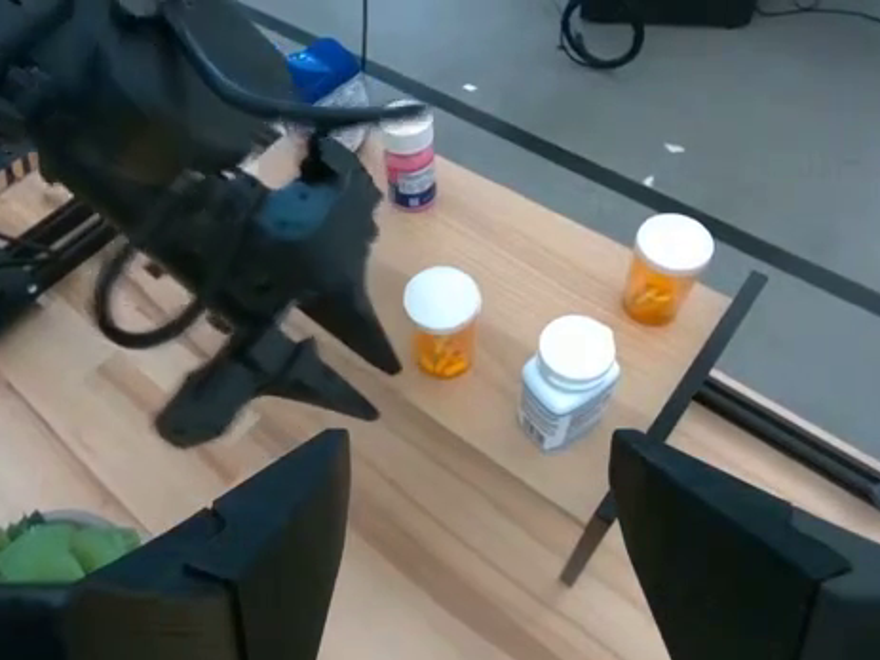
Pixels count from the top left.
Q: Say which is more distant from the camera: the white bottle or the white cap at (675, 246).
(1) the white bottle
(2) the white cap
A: 2
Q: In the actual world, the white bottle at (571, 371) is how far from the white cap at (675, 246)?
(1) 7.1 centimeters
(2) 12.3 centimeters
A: 2
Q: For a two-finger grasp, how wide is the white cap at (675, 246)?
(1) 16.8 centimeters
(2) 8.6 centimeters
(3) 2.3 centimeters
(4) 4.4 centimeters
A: 4
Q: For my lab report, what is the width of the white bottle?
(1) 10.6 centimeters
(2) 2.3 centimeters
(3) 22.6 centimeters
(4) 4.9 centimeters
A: 4
